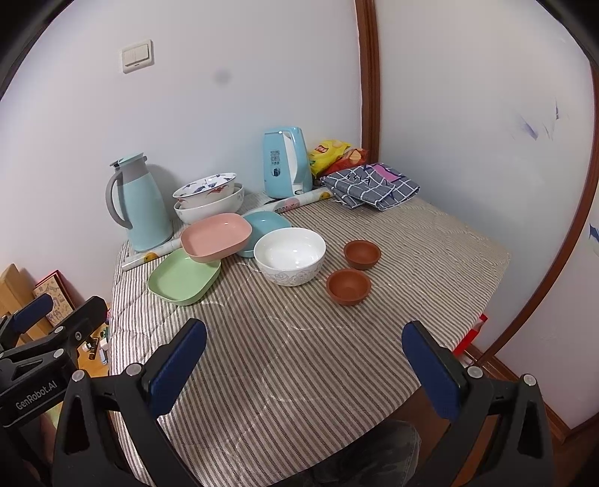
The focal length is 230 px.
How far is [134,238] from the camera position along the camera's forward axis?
0.469 m

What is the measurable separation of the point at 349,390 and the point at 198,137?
0.692 m

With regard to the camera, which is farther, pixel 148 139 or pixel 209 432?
pixel 148 139

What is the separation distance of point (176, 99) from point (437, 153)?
837 millimetres

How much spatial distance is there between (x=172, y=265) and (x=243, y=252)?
164 millimetres

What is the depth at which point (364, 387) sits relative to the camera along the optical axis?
0.256m

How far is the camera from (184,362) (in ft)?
0.273

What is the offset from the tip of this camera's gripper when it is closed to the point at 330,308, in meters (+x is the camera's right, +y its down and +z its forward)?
(0.040, 0.050, 0.231)

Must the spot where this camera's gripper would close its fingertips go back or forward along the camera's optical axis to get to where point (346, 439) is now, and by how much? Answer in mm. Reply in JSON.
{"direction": "forward", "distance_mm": 74}

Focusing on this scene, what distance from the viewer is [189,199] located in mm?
485

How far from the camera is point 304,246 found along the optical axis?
1.418 feet

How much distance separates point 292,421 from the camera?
22.6cm

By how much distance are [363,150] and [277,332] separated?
669mm

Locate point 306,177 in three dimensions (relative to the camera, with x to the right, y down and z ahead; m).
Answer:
(0.005, -0.220, 0.631)

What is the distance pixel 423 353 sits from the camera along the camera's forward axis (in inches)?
3.33

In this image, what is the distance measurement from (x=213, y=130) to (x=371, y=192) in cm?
49.0

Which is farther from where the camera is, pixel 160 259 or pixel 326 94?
pixel 326 94

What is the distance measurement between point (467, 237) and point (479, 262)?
4.03 inches

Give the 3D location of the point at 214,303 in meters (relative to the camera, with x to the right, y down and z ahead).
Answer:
(-0.158, 0.085, 0.379)

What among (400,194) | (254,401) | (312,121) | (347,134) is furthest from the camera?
(347,134)

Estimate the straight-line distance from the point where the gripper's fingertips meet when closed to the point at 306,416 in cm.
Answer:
18.9

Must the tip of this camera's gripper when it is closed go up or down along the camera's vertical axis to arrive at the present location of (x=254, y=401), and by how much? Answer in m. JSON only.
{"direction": "down", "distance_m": 0.150}

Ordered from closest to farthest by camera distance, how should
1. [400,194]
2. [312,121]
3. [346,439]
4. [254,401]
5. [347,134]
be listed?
[346,439], [254,401], [400,194], [312,121], [347,134]

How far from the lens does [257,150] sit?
2.203 feet

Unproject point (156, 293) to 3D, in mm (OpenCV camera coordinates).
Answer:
(-267, 71, 351)

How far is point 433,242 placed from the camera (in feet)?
1.595
